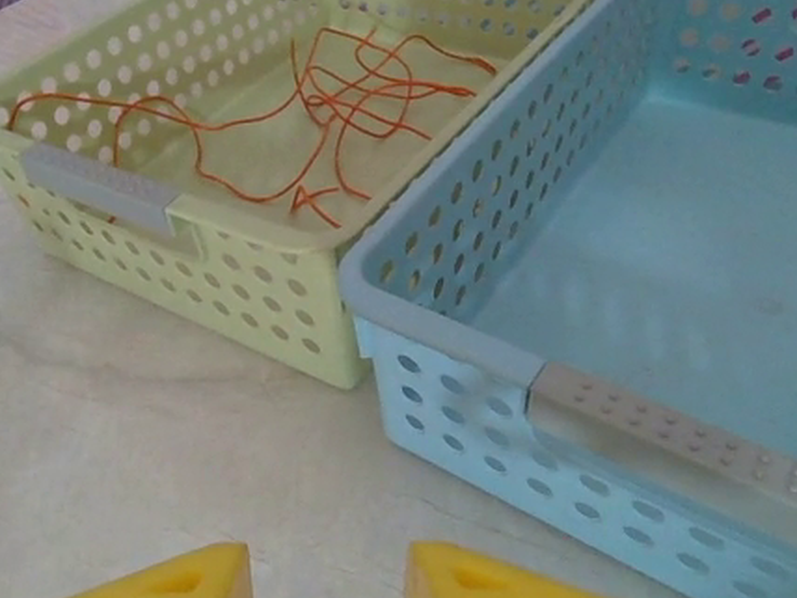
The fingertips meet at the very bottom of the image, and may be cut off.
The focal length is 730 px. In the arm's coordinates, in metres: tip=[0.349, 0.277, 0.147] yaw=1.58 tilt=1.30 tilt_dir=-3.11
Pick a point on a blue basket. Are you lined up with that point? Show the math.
Blue basket: at (455, 347)
Where the gripper would land if lowered straight down: below the picture
Error right in the picture ≈ 0.028 m
Error up in the picture ≈ 0.083 m
Picture right, in the arm's axes = (cos(yaw), sin(yaw)) = (cos(1.58), sin(1.58)) = (-0.009, 1.000)
Picture up, in the arm's axes = (-sin(yaw), cos(yaw)) = (-1.000, -0.009)
Move = error right * picture right + error up * picture up = 0.028 * (-0.009, 1.000) + 0.083 * (-1.000, -0.009) = (-0.083, 0.027) m
Goal = tip + move = (0.349, 0.277) + (-0.083, 0.027) = (0.266, 0.304) m
Distance to move = sqrt((-0.083)^2 + 0.027^2) = 0.087 m
Lined up (within 0.02 m)? 0.087 >= 0.02, so no
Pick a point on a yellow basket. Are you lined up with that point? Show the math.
Yellow basket: at (103, 190)
Where the gripper would land if lowered straight down: below the picture
Error right in the picture ≈ -0.082 m
Error up in the picture ≈ 0.172 m
Picture right, in the arm's axes = (cos(yaw), sin(yaw)) = (cos(1.58), sin(1.58)) = (-0.009, 1.000)
Picture up, in the arm's axes = (-sin(yaw), cos(yaw)) = (-1.000, -0.009)
Move = error right * picture right + error up * picture up = -0.082 * (-0.009, 1.000) + 0.172 * (-1.000, -0.009) = (-0.171, -0.084) m
Goal = tip + move = (0.349, 0.277) + (-0.171, -0.084) = (0.178, 0.193) m
Distance to move = sqrt((-0.171)^2 + (-0.084)^2) = 0.191 m
Lined up (within 0.02 m)? 0.191 >= 0.02, so no
